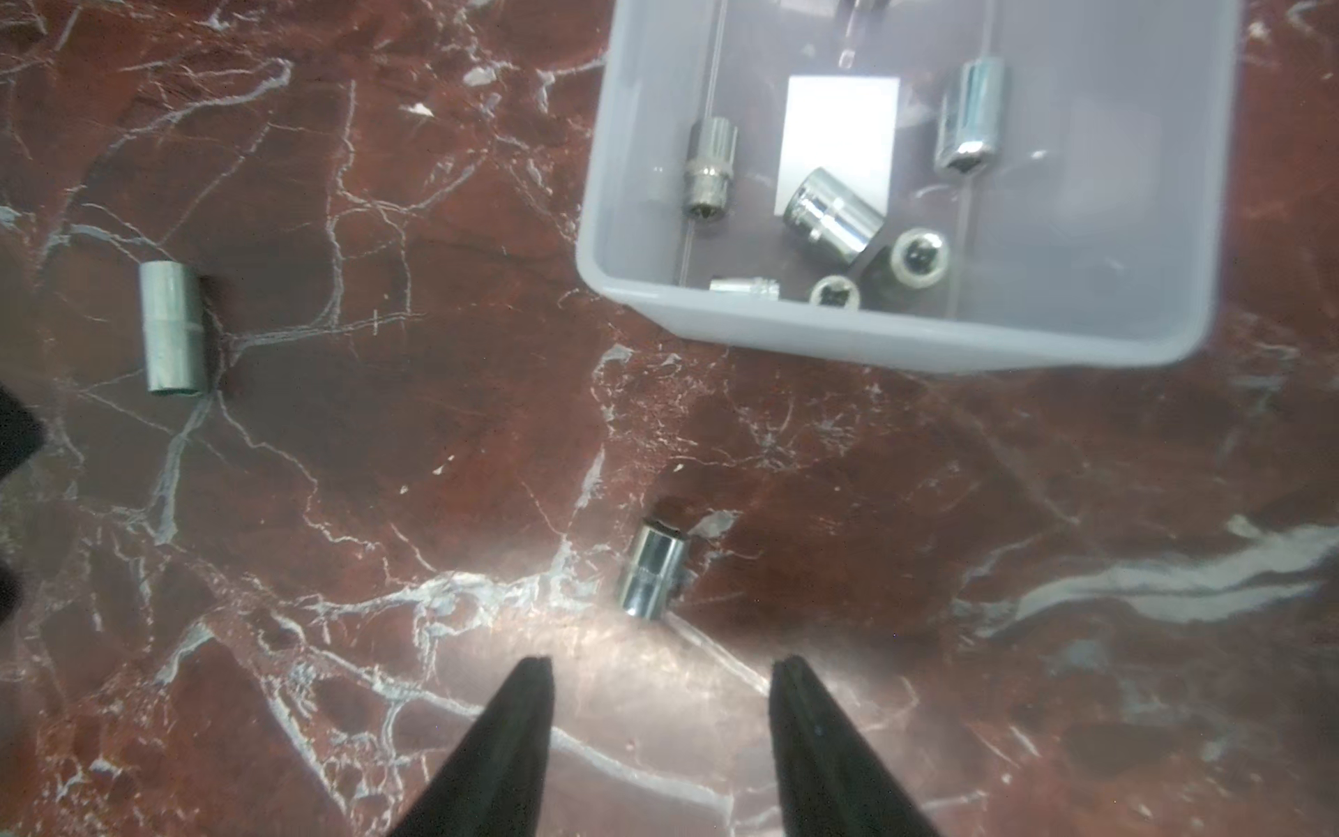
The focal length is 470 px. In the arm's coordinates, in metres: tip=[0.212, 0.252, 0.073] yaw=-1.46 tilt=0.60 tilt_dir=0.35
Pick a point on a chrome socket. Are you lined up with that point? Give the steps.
Chrome socket: at (653, 571)
Going straight down, the gripper lands at: (689, 599)
Offset right in the picture ≈ -0.010 m
Offset up in the picture ≈ 0.011 m
Picture right, in the arm's axes = (cos(yaw), sin(yaw)) = (cos(-1.46), sin(-1.46)) = (0.111, -0.994)
Picture up, in the arm's axes = (-sin(yaw), cos(yaw)) = (0.994, 0.111)
Move = offset right × picture right + offset up × picture up = -0.010 × (0.111, -0.994) + 0.011 × (0.994, 0.111) = (0.010, 0.011) m
New position = tip + move = (0.212, 0.252) + (0.010, 0.011) = (0.222, 0.263) m
Distance to move = √(0.010² + 0.011²) = 0.015 m
Lined up (within 0.02 m)? 0.015 < 0.02, so yes
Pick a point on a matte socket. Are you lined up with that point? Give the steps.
Matte socket: at (171, 337)
Going straight down, the gripper lands at: (689, 599)
Offset right in the picture ≈ -0.198 m
Offset up in the picture ≈ 0.084 m
Picture right, in the arm's axes = (cos(yaw), sin(yaw)) = (cos(-1.46), sin(-1.46)) = (0.111, -0.994)
Picture up, in the arm's axes = (-sin(yaw), cos(yaw)) = (0.994, 0.111)
Move = offset right × picture right + offset up × picture up = -0.198 × (0.111, -0.994) + 0.084 × (0.994, 0.111) = (0.062, 0.206) m
New position = tip + move = (0.212, 0.252) + (0.062, 0.206) = (0.274, 0.458) m
Distance to move = √(0.062² + 0.206²) = 0.215 m
Lined up (within 0.02 m)? 0.215 ≥ 0.02, so no
